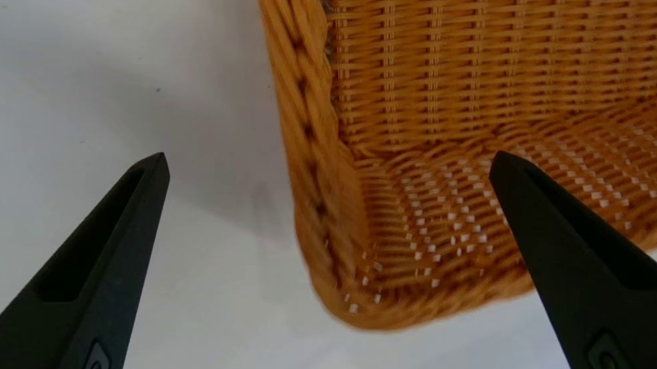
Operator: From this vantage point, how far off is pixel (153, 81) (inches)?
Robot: 7.4 inches.
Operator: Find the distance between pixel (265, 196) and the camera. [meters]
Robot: 0.224 meters.
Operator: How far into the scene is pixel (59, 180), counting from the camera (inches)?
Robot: 7.5 inches.
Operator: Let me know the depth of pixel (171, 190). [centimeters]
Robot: 20.8 centimeters.
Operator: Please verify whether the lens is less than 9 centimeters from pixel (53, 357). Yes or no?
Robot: Yes.
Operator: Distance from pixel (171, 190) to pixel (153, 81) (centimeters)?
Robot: 5.3 centimeters.
